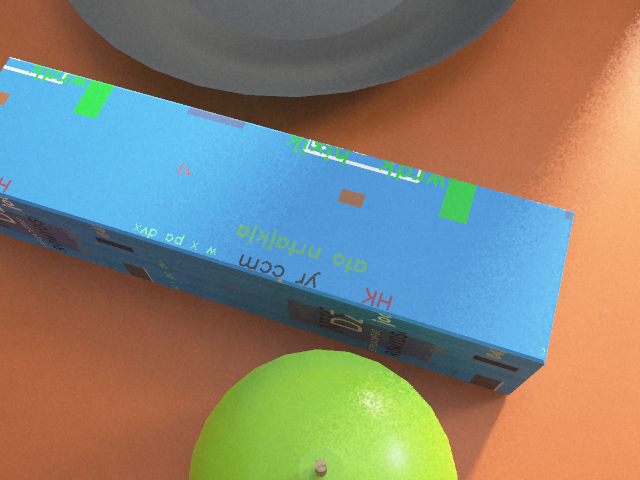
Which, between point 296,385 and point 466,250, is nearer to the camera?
point 296,385

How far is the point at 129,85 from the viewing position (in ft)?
0.861

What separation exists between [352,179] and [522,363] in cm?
7.0

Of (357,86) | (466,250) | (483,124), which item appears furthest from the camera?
(483,124)

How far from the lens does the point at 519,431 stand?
0.675ft

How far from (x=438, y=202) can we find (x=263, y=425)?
83 mm

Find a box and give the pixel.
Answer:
(282, 226)

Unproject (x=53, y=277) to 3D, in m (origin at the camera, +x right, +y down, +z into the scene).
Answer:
(-0.091, 0.013, 0.229)

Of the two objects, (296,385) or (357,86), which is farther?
(357,86)

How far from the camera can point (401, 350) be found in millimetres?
204

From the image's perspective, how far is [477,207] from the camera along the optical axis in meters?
0.193

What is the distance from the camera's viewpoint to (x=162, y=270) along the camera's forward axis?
0.693ft

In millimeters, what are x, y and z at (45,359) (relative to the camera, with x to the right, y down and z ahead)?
(-89, 39, 217)

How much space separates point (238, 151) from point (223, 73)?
0.163 feet

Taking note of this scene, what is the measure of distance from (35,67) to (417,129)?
5.28 inches

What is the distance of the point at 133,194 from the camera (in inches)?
7.73

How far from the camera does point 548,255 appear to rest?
18.7 cm

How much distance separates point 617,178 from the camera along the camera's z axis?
24.2cm
